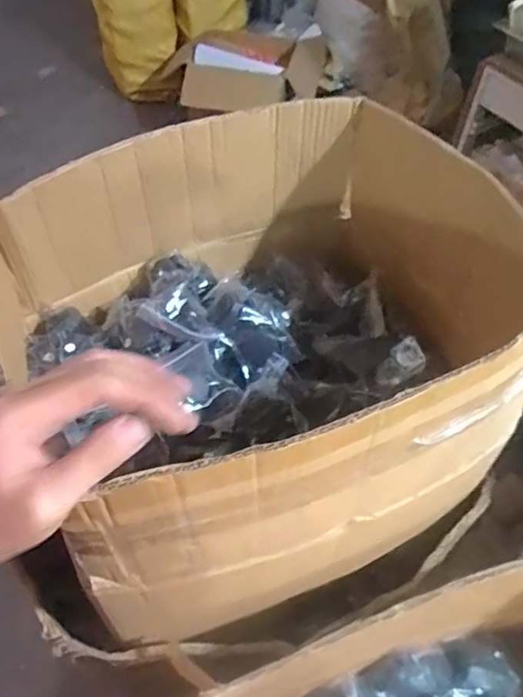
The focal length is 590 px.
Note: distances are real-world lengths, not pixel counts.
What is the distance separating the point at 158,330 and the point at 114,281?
130mm

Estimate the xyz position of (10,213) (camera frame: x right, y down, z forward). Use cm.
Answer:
(-24.3, -13.0, 56.4)

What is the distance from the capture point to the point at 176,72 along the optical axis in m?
2.142

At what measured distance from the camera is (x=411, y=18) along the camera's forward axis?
2.054 metres

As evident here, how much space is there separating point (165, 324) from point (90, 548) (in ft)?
0.875

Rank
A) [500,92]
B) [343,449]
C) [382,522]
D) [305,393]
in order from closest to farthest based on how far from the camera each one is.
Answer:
[343,449] < [382,522] < [305,393] < [500,92]

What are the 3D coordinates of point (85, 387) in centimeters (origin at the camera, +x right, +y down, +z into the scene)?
(-8.7, 2.0, 28.9)

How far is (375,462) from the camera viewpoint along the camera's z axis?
1.460 feet

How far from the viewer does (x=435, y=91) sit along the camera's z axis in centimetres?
226.2

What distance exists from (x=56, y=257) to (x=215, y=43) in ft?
5.513

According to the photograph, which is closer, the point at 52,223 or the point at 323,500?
the point at 323,500

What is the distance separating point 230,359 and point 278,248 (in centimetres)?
20.0

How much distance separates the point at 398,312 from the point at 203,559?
440mm

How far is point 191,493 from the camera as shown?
0.385 m

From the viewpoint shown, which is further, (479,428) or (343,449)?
(479,428)

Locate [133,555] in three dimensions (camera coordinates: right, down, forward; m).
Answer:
(-0.095, 0.153, 0.433)

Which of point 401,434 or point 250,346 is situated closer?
point 401,434

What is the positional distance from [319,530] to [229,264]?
398 millimetres

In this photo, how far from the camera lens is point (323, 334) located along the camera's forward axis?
0.738m

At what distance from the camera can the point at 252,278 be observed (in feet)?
2.519

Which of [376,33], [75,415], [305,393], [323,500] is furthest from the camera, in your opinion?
[376,33]

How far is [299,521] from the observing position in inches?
18.34

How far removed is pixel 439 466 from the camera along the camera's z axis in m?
0.503
